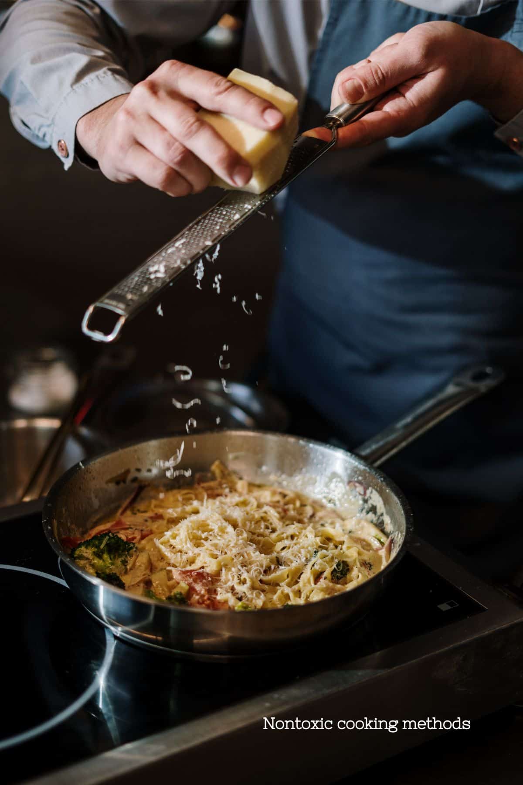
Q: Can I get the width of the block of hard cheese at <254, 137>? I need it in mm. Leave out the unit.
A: 58
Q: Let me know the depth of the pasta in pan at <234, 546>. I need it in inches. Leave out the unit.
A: 29.5
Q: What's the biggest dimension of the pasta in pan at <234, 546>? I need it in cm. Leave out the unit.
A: 22.8
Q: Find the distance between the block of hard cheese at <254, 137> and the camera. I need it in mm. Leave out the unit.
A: 677
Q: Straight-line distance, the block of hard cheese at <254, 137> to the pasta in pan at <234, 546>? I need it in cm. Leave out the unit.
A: 27.8
